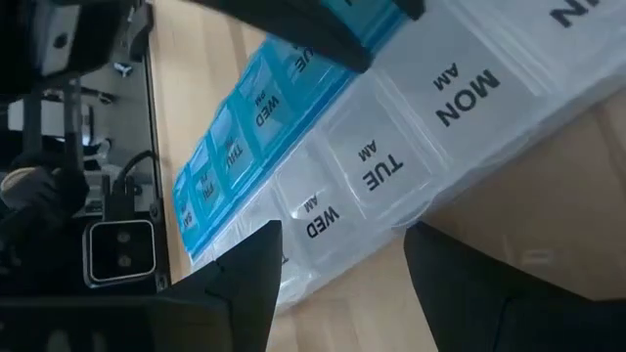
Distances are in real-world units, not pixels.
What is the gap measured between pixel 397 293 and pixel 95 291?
9.36 inches

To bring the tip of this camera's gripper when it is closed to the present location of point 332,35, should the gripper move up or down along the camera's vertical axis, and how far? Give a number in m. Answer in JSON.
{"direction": "up", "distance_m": 0.055}

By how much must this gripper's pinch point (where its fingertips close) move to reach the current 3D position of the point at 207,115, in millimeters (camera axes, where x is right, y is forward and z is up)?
(-86, 115, 63)

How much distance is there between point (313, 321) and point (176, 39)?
0.251 m

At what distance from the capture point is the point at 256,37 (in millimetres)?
186

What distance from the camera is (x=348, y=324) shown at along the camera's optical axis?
13.2 cm

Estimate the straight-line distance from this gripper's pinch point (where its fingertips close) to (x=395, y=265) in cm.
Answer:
2.6

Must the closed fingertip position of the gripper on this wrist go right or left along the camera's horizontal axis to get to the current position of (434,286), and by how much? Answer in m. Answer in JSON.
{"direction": "right", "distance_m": 0.022}

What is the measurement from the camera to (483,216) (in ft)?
0.320

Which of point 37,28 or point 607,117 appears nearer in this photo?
point 607,117

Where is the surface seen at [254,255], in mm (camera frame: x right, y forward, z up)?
(-14, 77, -19)

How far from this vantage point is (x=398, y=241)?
0.117 m

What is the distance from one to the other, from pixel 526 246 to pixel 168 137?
26.5 centimetres

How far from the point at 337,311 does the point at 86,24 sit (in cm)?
14.4

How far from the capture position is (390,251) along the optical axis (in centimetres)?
11.9

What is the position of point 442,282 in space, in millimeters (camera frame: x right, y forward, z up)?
(32, 80, -26)

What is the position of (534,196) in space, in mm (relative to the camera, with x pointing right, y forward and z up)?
(62, 89, -5)

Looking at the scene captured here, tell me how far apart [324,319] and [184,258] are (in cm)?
14.2

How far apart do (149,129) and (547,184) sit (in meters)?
0.311

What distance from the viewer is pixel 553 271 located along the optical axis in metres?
0.085

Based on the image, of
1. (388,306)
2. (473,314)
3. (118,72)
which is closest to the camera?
(473,314)

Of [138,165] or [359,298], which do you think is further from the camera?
[138,165]

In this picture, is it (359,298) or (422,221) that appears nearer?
(422,221)

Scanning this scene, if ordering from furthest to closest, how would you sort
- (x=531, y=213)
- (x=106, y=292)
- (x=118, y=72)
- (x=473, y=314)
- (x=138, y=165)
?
(x=118, y=72)
(x=138, y=165)
(x=106, y=292)
(x=531, y=213)
(x=473, y=314)

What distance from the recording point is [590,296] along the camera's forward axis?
0.261ft

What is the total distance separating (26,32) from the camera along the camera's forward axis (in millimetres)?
103

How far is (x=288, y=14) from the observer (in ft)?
0.258
